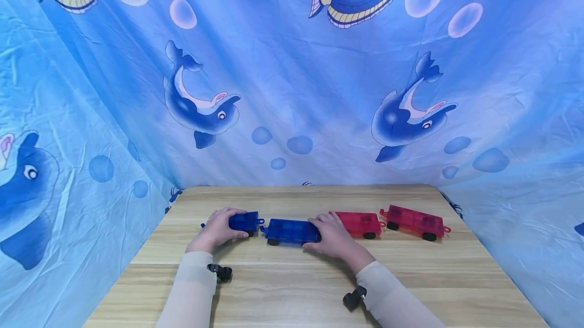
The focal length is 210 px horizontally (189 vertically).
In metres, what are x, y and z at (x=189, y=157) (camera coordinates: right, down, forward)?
(-0.393, -0.024, 0.774)

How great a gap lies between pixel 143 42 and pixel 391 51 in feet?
1.922

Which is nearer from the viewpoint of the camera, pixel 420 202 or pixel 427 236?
pixel 427 236

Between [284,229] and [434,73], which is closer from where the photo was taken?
[434,73]

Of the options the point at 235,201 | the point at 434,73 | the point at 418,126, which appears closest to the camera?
the point at 434,73

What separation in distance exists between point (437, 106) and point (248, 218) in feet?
2.164

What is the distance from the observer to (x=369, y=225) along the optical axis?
2.133 ft

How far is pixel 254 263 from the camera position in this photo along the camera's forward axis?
22.91 inches

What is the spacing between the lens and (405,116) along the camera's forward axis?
0.594 metres

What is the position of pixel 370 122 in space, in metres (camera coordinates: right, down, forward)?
(0.208, -0.130, 0.601)

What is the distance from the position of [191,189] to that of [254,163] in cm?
31.1

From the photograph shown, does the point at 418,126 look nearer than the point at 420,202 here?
Yes

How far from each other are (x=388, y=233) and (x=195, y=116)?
71.5 centimetres

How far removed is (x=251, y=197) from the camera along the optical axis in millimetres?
812

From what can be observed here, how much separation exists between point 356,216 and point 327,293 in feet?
0.839

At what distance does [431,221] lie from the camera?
64.2 cm

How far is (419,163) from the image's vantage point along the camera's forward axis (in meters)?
0.710

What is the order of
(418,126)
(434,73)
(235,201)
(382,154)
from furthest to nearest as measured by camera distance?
(235,201)
(382,154)
(418,126)
(434,73)

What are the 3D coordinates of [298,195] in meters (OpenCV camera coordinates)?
(0.007, 0.139, 0.823)

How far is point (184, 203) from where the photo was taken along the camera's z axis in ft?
2.625

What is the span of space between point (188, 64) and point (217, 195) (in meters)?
0.516

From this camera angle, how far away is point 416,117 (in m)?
0.594

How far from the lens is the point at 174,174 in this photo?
2.692 feet
